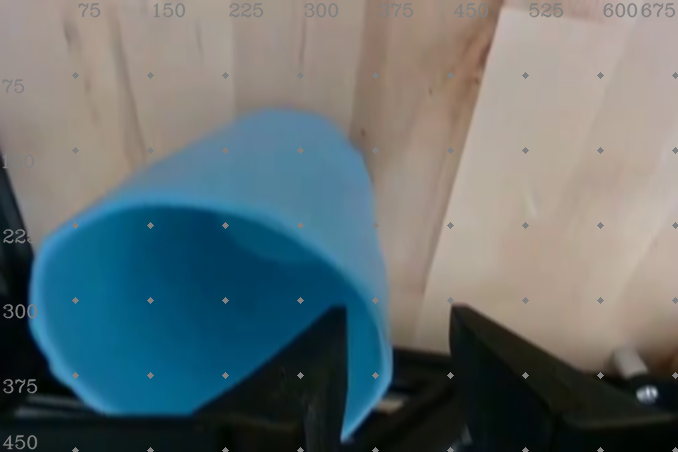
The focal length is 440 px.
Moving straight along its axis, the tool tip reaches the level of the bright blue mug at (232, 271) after 6.8 centimetres.
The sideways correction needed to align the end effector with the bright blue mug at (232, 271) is 6.4 centimetres to the left.
